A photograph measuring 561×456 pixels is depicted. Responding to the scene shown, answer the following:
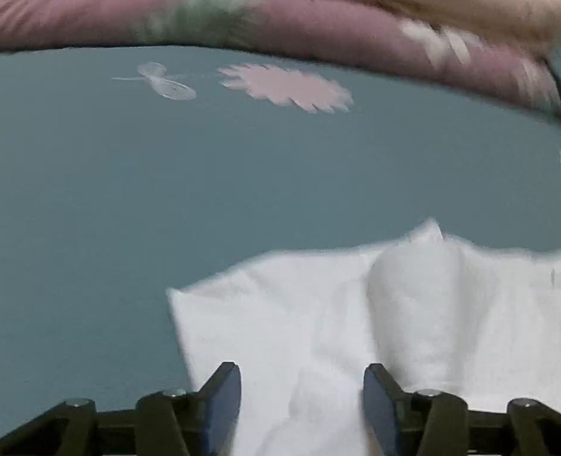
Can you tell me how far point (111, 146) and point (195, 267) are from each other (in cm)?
14.7

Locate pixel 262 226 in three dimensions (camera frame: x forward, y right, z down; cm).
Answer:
(25.8, -1.1, -0.1)

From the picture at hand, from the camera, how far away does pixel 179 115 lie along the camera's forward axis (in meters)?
0.367

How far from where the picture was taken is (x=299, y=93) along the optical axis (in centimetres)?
46.4

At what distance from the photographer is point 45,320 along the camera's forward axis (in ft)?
0.576

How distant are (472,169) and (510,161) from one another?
0.084m

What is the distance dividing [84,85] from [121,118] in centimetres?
10.0

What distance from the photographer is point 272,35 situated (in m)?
0.569

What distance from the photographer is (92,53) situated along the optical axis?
0.503 m

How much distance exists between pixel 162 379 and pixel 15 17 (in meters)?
0.581

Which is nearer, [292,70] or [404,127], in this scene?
[404,127]

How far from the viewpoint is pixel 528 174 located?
0.417m

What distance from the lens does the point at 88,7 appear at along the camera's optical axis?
0.508 m

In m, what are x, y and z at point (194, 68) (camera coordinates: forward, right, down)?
(0.484, -0.100, -0.185)

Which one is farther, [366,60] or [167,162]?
[366,60]

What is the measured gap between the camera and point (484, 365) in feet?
0.625

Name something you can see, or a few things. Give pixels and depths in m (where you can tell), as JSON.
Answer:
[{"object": "white shirt", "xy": [458, 343]}, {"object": "bed", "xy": [12, 224], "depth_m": 0.222}]

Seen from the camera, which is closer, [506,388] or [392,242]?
[506,388]
